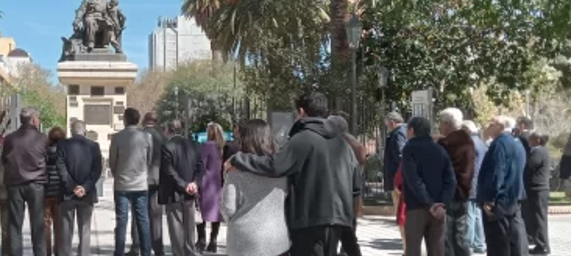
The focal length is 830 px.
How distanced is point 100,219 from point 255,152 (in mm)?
10798

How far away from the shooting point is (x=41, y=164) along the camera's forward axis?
8656mm

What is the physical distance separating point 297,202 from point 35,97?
53466 millimetres

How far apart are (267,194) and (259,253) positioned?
371mm

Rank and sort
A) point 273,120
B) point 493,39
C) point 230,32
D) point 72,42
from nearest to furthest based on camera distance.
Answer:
1. point 273,120
2. point 72,42
3. point 493,39
4. point 230,32

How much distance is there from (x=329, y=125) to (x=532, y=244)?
729 centimetres

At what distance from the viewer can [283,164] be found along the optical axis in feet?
17.3

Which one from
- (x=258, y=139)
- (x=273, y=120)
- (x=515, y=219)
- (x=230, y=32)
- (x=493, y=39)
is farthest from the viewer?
(x=230, y=32)

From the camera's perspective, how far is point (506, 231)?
28.0 feet

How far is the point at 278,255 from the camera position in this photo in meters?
5.24

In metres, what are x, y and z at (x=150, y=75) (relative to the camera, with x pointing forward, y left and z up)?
(68.05, 11.17, 4.32)

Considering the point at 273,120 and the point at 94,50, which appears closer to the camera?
the point at 273,120

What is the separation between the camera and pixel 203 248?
36.6 feet

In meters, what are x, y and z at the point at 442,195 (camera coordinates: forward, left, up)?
(7.31, -1.31, -0.57)

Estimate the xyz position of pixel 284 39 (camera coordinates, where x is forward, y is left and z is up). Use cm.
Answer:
(2945, 4, 311)

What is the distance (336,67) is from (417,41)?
10.9 feet

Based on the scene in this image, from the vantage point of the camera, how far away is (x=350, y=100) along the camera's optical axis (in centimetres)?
2292

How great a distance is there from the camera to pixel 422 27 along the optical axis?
1009 inches

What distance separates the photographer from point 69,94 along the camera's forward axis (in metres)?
22.2

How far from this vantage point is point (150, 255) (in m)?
9.45

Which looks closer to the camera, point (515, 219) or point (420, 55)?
point (515, 219)

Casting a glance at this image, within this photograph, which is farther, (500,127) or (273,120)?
(273,120)

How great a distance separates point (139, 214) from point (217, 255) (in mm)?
1656
